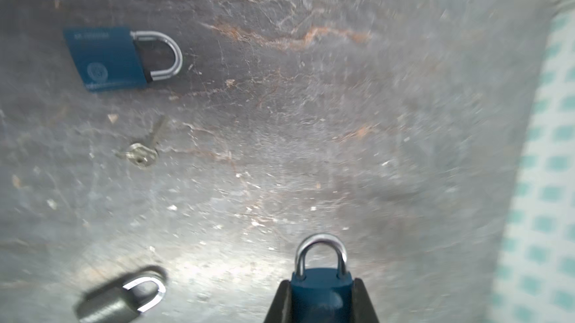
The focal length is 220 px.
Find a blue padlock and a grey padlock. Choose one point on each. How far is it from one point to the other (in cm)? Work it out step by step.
Blue padlock: pixel (321, 286), depth ≈ 8.5 cm
Grey padlock: pixel (105, 312), depth ≈ 16.4 cm
Offset in the image plane ≈ 16.9 cm
Depth offset = 16.4 - 8.5 = 7.9 cm
Distance = sqrt(offset in the image plane^2 + depth offset^2) = sqrt(16.9^2 + 7.9^2) = 18.7 cm
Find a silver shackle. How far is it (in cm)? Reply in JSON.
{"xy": [327, 239], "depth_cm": 9.9}
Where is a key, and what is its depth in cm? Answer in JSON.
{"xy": [140, 154], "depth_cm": 17.3}
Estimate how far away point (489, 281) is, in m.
0.455
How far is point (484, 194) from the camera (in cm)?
41.3
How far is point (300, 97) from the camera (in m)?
0.229
